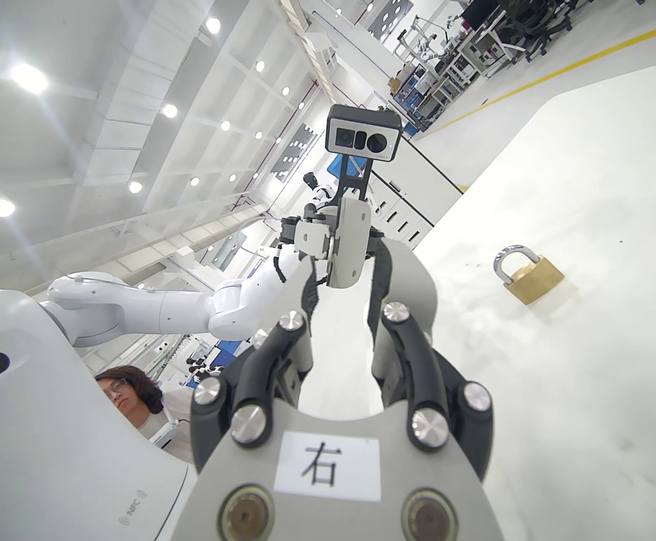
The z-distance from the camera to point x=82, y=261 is 135.1 in.
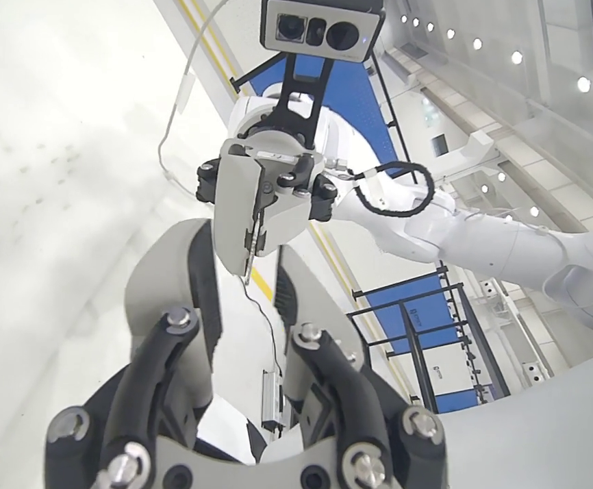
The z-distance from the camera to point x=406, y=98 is 305.7 in.
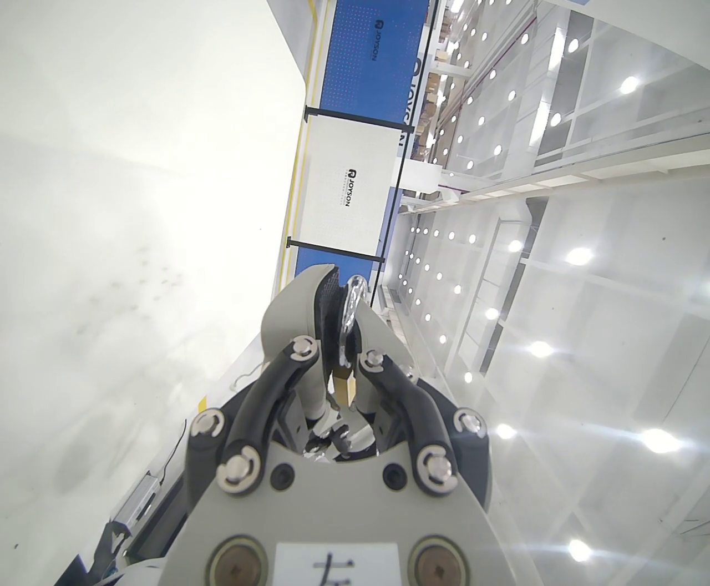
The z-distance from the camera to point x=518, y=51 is 307.1 in.
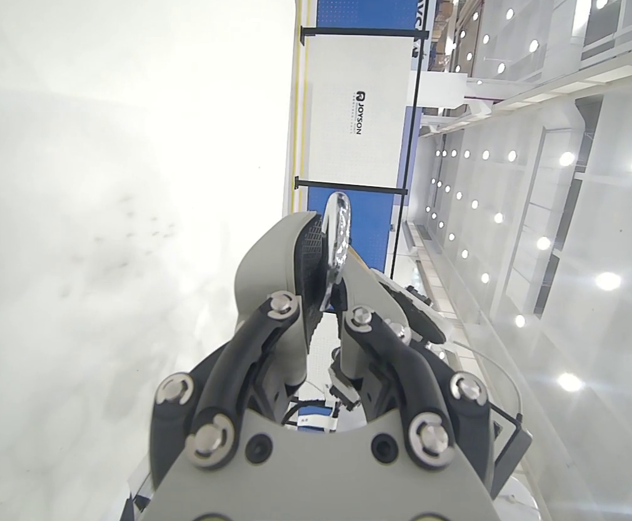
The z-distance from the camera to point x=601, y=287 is 231.6 in.
